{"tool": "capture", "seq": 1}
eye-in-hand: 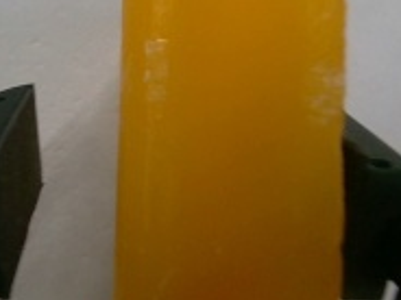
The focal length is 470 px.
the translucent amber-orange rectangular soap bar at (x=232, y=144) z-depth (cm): 7
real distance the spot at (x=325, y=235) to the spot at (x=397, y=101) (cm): 8
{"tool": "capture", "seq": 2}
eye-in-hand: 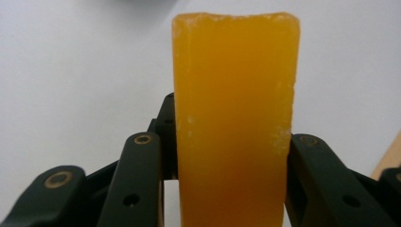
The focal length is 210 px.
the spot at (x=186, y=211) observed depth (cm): 8
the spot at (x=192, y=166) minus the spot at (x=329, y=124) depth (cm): -12
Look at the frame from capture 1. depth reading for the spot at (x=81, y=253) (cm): 13
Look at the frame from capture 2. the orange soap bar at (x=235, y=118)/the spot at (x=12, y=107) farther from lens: spot at (x=12, y=107)
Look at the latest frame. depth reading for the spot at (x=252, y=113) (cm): 7
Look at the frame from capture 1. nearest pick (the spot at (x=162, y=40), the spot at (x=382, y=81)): spot at (x=162, y=40)
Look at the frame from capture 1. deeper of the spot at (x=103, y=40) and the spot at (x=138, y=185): spot at (x=103, y=40)
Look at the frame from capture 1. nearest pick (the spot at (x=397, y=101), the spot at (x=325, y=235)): spot at (x=325, y=235)
